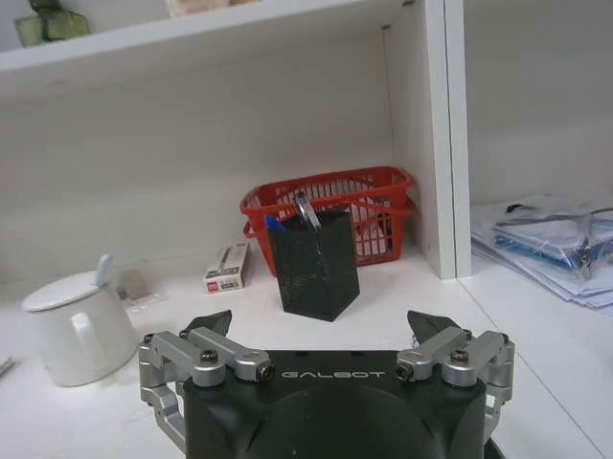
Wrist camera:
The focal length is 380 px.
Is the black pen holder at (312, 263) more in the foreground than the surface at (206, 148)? Yep.
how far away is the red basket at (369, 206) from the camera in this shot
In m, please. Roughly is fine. The red basket at (369, 206) sits about 0.50 m away.
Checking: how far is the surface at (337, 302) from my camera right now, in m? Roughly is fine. 0.43 m from the camera.
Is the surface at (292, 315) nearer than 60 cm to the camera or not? Yep.
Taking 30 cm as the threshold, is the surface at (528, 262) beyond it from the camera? Yep.
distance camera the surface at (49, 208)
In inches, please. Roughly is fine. That's 28 in.
